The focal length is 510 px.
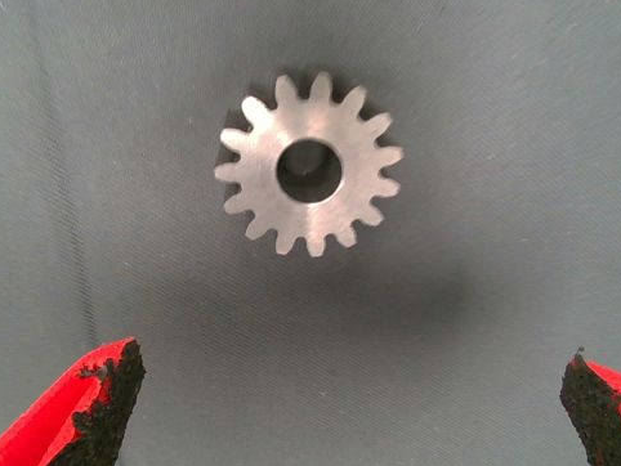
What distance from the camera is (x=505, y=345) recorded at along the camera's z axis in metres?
0.17

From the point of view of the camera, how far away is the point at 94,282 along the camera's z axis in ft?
0.48

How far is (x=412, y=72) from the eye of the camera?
0.14 m

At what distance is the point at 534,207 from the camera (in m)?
0.15

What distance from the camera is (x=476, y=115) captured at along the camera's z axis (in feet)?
0.46

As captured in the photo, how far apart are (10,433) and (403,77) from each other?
118mm

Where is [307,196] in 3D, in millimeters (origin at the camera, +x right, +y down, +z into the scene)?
(-1, -9, 120)

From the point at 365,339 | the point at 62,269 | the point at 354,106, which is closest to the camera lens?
the point at 354,106

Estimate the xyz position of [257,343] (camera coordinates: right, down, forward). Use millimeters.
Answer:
(-17, 36, 162)

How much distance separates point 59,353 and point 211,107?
0.09 m

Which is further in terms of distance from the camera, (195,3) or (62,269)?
(62,269)

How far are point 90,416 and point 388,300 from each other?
0.10 metres

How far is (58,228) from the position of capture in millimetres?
140

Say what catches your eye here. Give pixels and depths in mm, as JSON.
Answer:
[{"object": "smaller gear", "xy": [307, 165], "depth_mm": 126}]

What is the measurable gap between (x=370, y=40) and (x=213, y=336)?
99mm

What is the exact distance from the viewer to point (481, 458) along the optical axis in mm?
193

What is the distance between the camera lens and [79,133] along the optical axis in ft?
0.43
